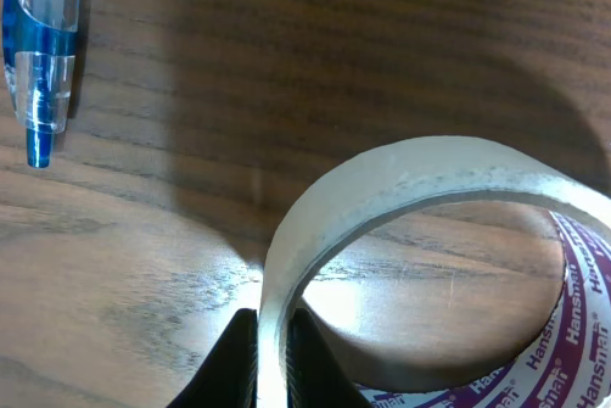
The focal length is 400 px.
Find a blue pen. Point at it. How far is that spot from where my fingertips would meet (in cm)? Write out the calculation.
Where the fingertips would meet: pixel (264, 329), depth ≈ 9.5 cm
Blue pen: pixel (40, 12), depth ≈ 7.9 cm
Forward = object depth − fingertip depth = 7.9 − 9.5 = -1.6 cm
Right of the fingertips ≈ -4.5 cm
Down from the fingertips ≈ -6.9 cm
Straight-line distance = √(forward² + right² + down²) = √((-1.6)² + (-4.5)² + (-6.9)²) = 8.4 cm
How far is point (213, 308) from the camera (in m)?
0.116
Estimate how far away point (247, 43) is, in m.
0.089
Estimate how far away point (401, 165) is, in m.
0.082
